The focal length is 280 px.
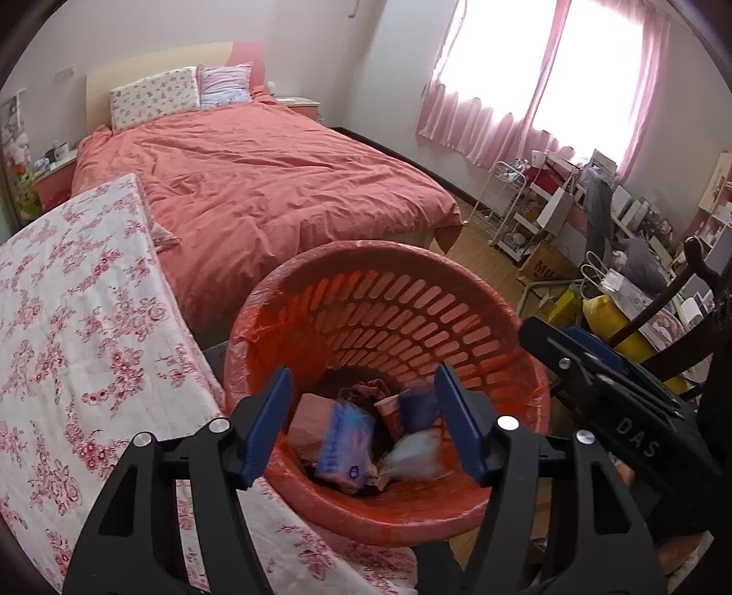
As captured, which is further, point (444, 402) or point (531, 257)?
point (531, 257)

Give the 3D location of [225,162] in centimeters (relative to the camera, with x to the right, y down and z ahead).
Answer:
(-53.4, -52.0, 89.8)

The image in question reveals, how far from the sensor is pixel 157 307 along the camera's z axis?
0.172 meters

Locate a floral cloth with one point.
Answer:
[68, 343]

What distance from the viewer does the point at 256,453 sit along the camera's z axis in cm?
7.2

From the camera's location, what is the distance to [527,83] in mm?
1350

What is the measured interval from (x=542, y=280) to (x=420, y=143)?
165.9 cm

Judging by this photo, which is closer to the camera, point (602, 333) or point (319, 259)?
point (319, 259)

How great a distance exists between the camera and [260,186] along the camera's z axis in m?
0.785

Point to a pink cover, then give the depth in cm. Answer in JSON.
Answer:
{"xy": [255, 183], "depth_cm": 80.0}

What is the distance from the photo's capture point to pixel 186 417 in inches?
5.17

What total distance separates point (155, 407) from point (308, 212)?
2.166 feet

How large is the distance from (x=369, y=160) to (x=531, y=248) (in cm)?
127.3

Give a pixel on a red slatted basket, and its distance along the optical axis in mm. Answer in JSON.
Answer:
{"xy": [379, 256], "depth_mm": 295}

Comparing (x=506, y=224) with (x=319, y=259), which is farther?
(x=506, y=224)

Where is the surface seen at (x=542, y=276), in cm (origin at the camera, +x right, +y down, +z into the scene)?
(112.4, -13.7, 152.7)

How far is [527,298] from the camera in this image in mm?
1520

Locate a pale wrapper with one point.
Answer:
(411, 455)

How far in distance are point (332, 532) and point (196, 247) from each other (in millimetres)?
613

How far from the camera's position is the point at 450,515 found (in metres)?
0.137

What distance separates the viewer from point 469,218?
80.17 inches

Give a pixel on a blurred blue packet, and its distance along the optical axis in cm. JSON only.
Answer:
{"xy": [345, 451], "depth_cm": 28.7}
